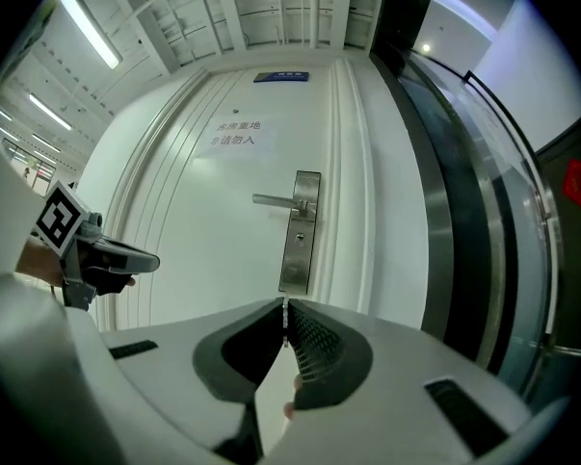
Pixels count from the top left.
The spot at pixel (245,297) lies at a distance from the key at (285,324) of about 295 mm.
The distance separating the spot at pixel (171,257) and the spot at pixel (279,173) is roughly 437 mm.
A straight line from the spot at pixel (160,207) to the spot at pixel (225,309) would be 445 mm long.
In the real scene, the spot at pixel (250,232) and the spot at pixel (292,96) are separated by 650 mm, point to point.
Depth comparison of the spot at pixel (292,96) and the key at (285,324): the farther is the spot at pixel (292,96).
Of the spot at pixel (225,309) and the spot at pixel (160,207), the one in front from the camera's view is the spot at pixel (225,309).
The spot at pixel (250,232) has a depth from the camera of 391 mm.
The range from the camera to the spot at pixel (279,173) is 428 mm.
